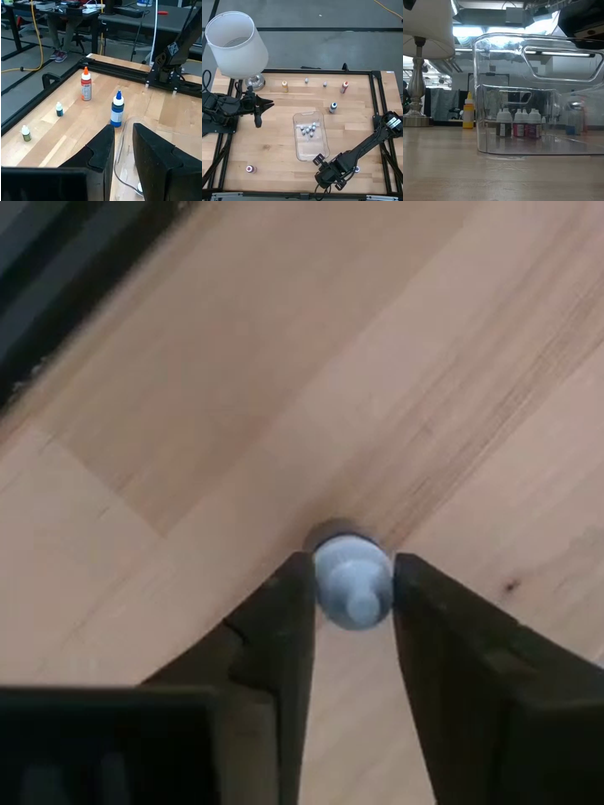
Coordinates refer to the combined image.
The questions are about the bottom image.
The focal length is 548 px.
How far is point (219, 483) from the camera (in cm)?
13.4
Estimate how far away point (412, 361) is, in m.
0.13
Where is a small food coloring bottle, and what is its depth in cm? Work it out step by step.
Pixel: (351, 579)
Edge pixels: (353, 535), (353, 629)
Apparent size = 629 − 535 = 94 px
True size ≈ 2.0 cm
Distance = focal length × true size / apparent size = 548 × 2.0 / 94 = 11.7 cm
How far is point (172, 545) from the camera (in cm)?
13.5
